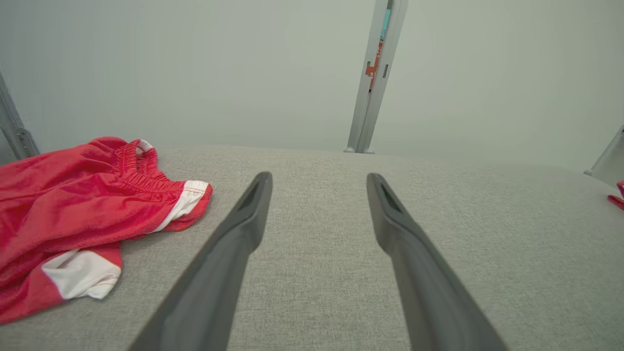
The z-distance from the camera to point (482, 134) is 774 millimeters.
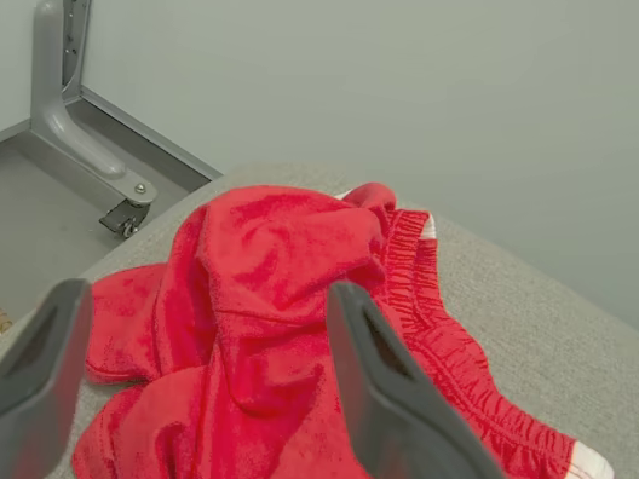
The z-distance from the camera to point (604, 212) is 674 millimeters.
